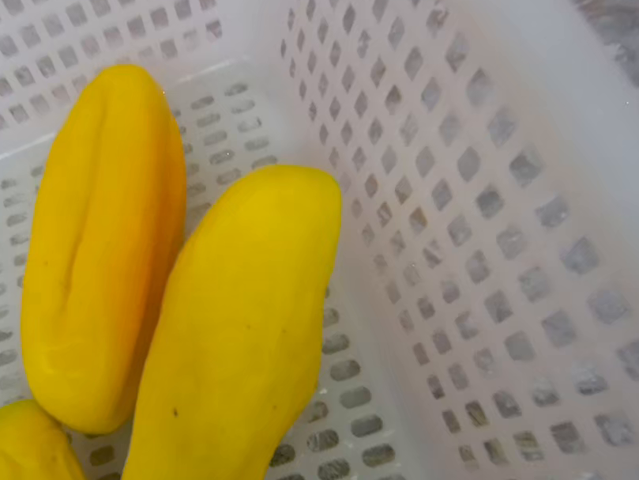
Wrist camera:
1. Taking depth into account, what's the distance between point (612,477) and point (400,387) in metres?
0.075 m
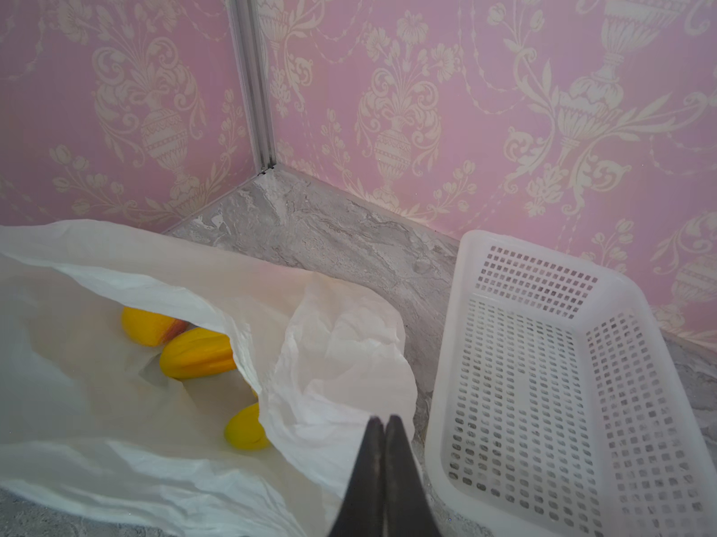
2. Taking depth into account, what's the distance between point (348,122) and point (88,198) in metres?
0.444 m
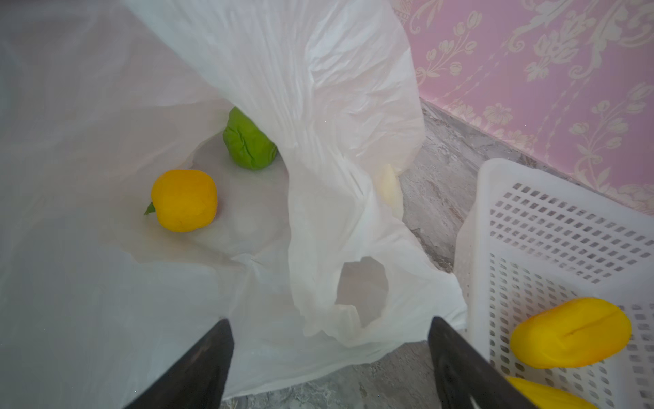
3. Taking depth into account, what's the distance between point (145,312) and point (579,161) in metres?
0.709 m
